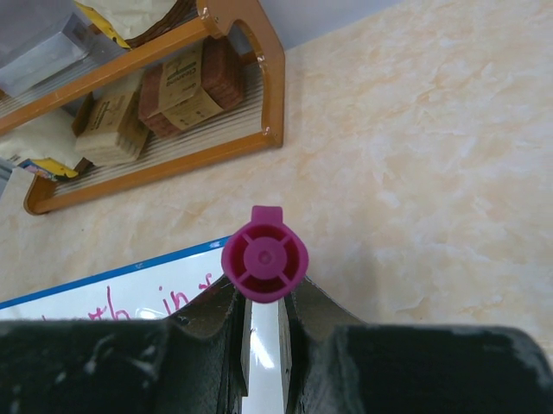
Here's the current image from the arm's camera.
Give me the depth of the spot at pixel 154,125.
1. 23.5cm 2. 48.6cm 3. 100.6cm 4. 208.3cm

2. 48.6cm

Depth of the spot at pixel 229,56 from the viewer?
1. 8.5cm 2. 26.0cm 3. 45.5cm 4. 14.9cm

3. 45.5cm

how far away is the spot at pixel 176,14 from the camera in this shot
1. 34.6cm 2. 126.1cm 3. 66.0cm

1. 34.6cm

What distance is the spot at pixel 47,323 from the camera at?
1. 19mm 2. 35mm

2. 35mm

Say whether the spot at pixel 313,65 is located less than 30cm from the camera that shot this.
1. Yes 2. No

2. No

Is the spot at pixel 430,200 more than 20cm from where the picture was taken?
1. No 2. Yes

2. Yes

